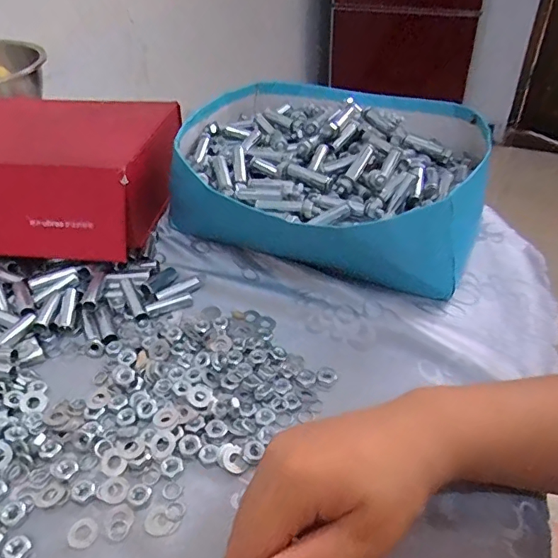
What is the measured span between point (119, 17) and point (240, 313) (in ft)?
3.185

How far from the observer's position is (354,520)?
0.204 metres

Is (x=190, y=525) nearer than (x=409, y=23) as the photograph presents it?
Yes

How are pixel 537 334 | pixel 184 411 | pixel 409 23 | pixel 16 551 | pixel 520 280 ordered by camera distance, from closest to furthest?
1. pixel 16 551
2. pixel 184 411
3. pixel 537 334
4. pixel 520 280
5. pixel 409 23

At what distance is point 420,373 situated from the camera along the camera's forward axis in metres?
0.356

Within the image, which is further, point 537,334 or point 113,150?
point 113,150

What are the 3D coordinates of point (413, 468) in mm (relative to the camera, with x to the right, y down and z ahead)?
(62, 86, 225)

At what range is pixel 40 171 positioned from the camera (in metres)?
0.410

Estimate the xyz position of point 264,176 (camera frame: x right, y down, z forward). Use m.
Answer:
(-0.013, -0.095, 0.456)

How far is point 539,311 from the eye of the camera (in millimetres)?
404

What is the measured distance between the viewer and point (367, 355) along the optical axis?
0.366m

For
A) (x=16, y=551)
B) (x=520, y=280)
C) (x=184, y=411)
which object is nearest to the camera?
(x=16, y=551)

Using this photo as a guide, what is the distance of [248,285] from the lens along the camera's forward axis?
1.429 feet

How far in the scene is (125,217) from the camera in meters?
0.426

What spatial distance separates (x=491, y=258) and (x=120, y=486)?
1.206ft

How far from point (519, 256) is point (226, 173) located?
0.938ft

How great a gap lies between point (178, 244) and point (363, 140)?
211mm

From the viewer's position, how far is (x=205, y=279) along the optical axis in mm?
439

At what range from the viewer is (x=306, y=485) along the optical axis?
0.674ft

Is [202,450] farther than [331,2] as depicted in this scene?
No

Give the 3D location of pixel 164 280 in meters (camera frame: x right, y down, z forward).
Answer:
(-0.101, 0.001, 0.435)

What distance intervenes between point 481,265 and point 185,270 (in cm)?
27.2

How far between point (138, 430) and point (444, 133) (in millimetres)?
419
